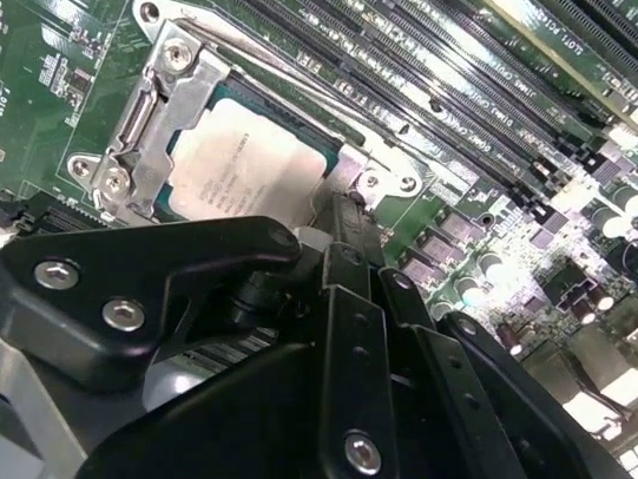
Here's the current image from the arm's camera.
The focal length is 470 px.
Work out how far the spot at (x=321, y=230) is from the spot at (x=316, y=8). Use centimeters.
Just about 6.5cm.

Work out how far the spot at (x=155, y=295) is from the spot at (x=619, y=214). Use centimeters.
Just about 15.6cm.

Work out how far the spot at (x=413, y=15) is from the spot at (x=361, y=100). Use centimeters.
Just about 2.8cm.

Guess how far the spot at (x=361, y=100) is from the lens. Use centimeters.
14.6cm from the camera.

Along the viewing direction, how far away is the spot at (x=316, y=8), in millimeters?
Roughly 133mm.

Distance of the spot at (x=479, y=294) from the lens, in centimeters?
It's 17.2cm away.

